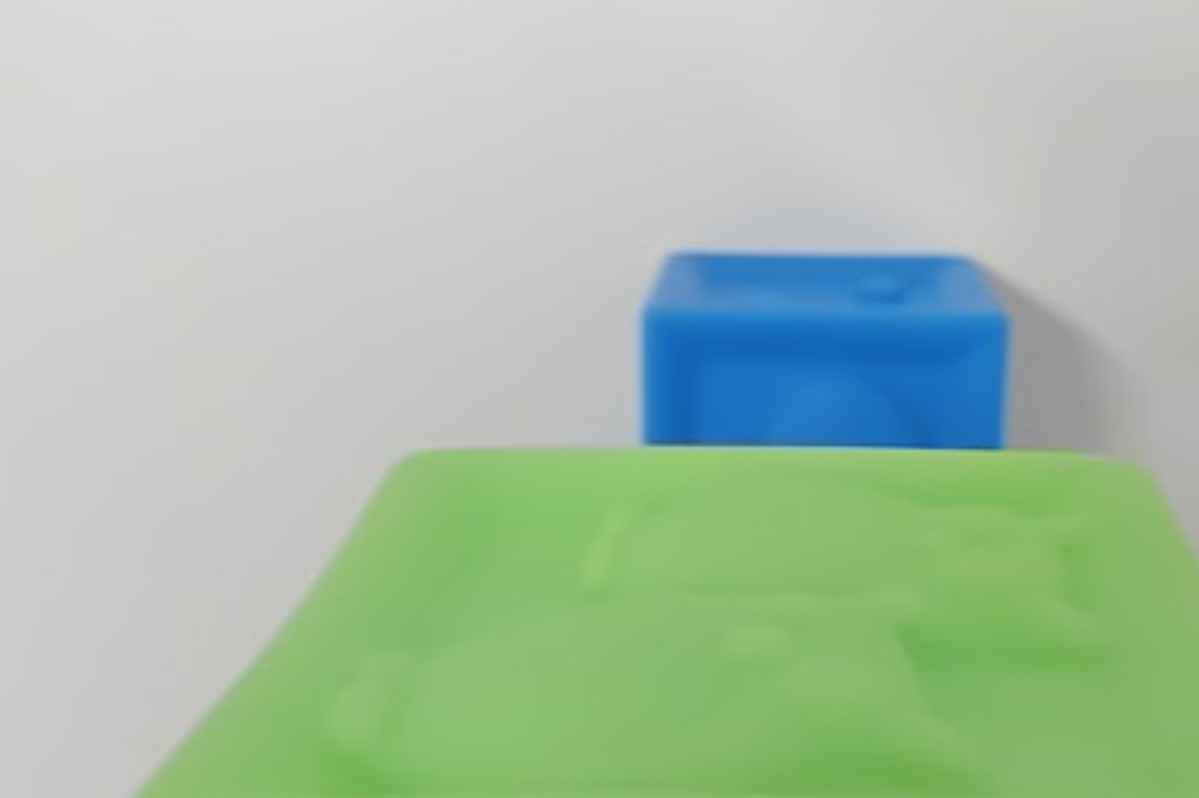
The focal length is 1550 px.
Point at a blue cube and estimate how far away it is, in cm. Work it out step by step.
Pixel: (772, 347)
Opposite edges: (643, 347), (1004, 353)
Size in the image = √((1004 − 643)² + (353 − 347)²) = 361 px
True size ≈ 5.3 cm
Depth = focal length × true size / size in the image = 1550 × 5.3 / 361 = 22.8 cm
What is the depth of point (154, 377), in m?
0.275
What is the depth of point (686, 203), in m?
0.268
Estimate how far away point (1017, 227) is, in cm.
27.1
